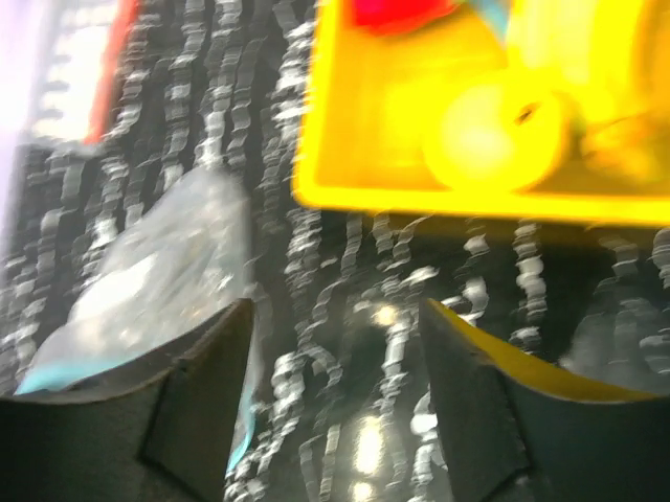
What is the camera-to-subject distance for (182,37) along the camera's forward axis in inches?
18.57

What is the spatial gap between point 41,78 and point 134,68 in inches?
8.29

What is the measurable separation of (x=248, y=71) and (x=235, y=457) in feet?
1.241

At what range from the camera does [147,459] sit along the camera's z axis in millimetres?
69

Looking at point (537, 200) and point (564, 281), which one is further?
point (564, 281)

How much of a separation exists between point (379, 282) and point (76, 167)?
456mm

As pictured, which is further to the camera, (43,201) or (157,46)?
(43,201)

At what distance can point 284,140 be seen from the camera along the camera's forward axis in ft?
1.278

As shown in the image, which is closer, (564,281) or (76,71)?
(564,281)

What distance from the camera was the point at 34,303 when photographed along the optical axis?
55.5 centimetres

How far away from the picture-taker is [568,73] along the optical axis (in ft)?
0.770

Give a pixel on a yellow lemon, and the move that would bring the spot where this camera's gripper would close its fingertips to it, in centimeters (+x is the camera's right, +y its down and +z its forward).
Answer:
(500, 131), offset (9.4, -9.0, 8.3)

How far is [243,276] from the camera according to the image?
396mm

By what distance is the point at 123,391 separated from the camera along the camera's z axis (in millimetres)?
68

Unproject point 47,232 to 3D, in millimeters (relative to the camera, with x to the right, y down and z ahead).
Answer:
(-399, -31, 555)

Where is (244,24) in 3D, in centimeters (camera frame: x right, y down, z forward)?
(-10.0, -24.4, 42.9)

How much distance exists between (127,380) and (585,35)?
0.901 ft

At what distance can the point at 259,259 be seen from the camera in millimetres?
389
